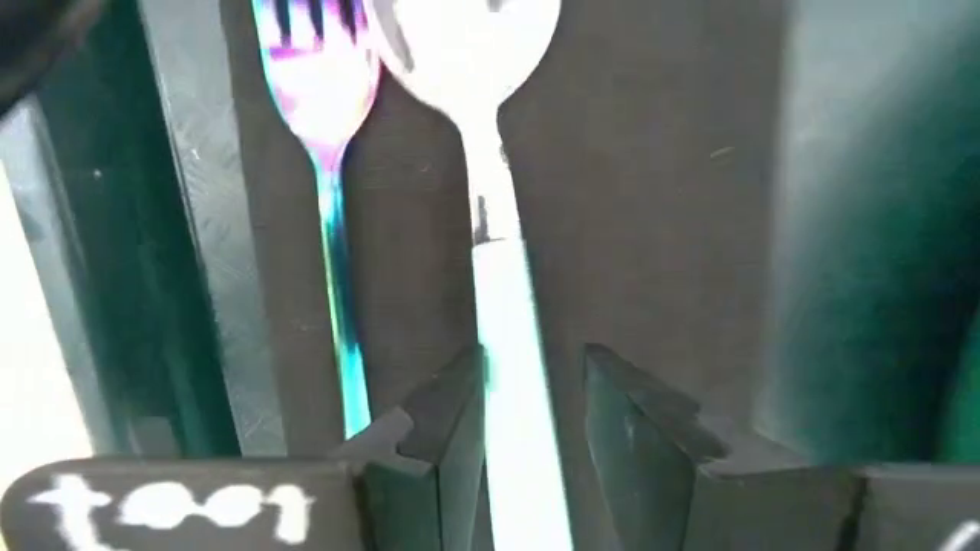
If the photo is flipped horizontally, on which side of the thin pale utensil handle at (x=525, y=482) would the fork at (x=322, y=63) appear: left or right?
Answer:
right
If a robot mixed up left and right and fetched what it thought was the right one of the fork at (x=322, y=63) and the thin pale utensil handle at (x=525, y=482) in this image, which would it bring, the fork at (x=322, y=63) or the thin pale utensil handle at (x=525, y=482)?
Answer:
the fork
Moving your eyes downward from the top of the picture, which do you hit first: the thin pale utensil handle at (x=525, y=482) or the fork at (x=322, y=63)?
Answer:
the fork
